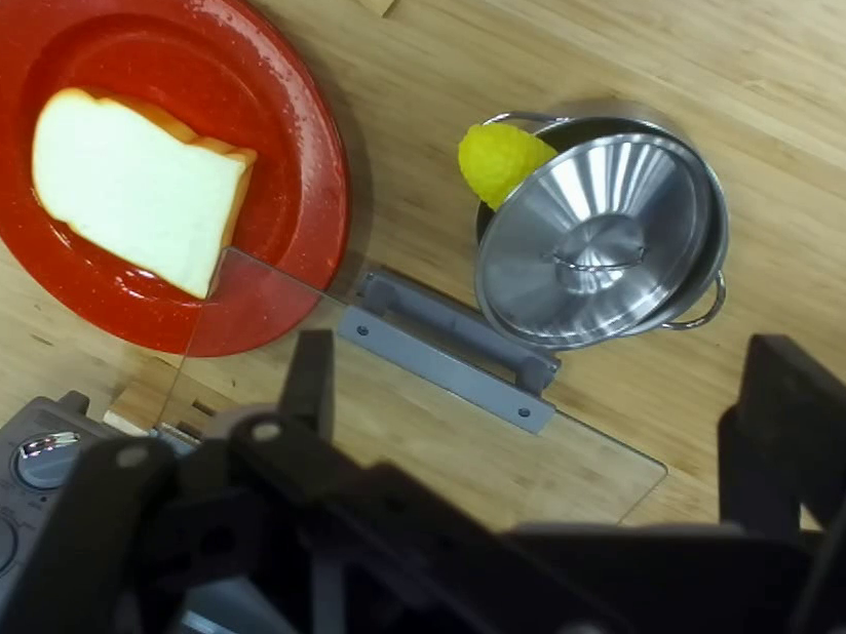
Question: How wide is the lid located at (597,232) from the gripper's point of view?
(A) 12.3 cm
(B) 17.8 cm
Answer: (A) 12.3 cm

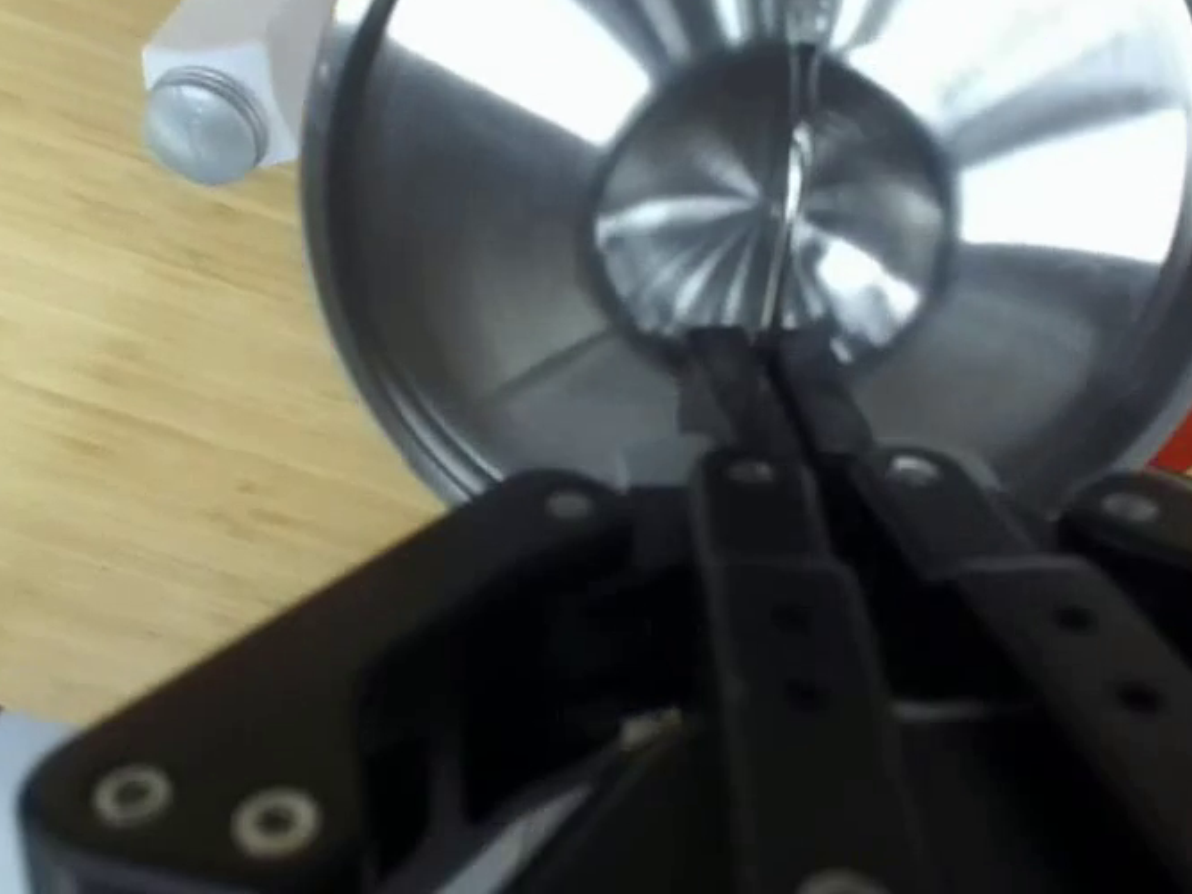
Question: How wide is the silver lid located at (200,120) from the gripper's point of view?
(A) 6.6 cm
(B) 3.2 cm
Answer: (B) 3.2 cm

